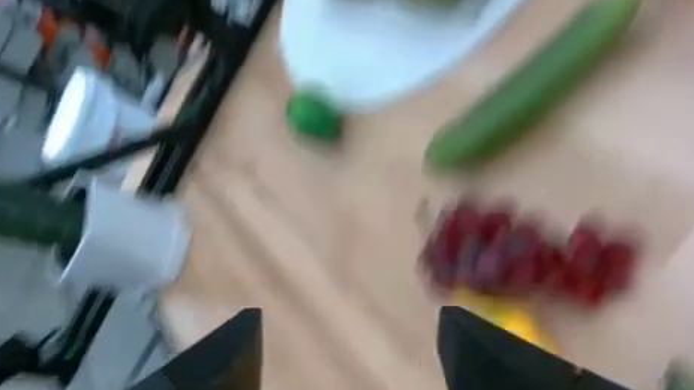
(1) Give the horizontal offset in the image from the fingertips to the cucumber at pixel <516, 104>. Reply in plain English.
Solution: Lining my fingers up with the cucumber at pixel <516, 104> takes a sideways move of 133 mm to the right.
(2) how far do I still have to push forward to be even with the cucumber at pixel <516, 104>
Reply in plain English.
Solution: The forward offset of the cucumber at pixel <516, 104> from the gripper's fingertips along the gripper's pointing direction is 242 mm.
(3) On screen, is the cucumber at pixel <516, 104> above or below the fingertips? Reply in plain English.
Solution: The cucumber at pixel <516, 104> appears above the fingertips in the photo.
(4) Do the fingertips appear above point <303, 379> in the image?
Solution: Yes.
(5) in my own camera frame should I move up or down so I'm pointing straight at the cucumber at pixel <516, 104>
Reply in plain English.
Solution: Seen from the hand camera, aiming at the cucumber at pixel <516, 104> calls for a shift up.
